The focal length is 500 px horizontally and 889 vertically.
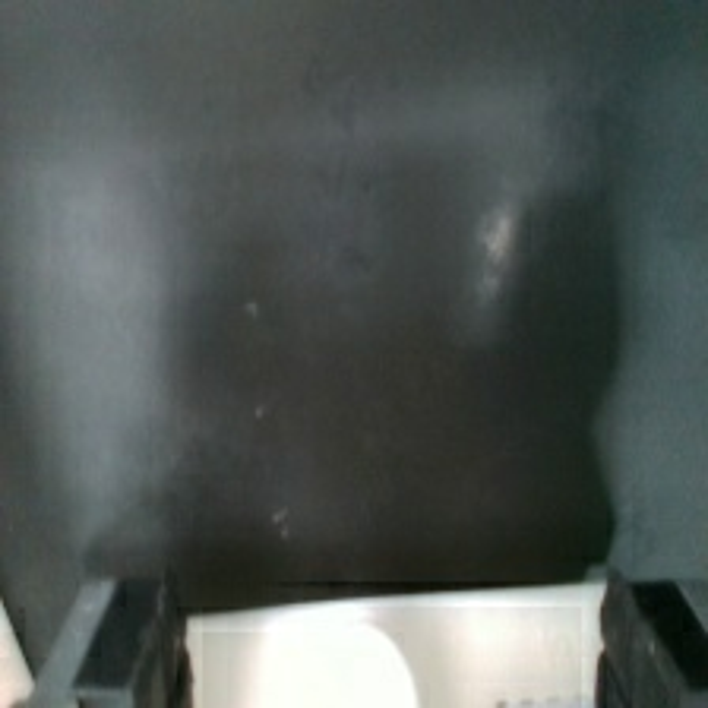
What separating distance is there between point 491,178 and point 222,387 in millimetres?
47

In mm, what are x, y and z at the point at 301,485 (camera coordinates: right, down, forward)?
(-11, 14, 93)

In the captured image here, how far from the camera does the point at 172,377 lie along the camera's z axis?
82 mm

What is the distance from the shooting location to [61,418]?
84 mm

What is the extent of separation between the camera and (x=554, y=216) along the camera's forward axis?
0.076 meters

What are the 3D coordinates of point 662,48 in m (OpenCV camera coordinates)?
(0.042, -0.023, 0.069)

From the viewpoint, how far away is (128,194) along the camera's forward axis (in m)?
0.071

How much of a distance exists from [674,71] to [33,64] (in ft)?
0.281

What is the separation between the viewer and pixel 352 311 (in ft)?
0.263

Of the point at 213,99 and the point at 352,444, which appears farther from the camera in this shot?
the point at 352,444

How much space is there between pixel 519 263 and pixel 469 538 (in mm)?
36

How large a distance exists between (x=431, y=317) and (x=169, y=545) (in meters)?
0.056

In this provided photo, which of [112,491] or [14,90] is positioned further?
[112,491]

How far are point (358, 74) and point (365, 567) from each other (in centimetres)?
5.2

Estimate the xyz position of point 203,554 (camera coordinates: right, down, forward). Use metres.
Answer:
(-0.030, 0.023, 0.098)

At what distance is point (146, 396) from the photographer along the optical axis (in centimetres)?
8.4

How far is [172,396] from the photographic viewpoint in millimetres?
84

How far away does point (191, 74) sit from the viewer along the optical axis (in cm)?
6.6

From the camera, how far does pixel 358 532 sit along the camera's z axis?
98 mm

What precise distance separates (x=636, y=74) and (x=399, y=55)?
0.033 m
